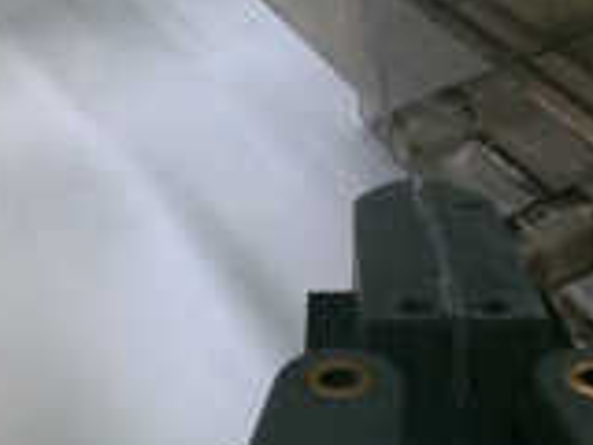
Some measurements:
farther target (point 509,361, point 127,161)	point 127,161
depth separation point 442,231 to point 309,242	13.1 cm
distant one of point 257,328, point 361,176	point 361,176
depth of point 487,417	7.6 cm
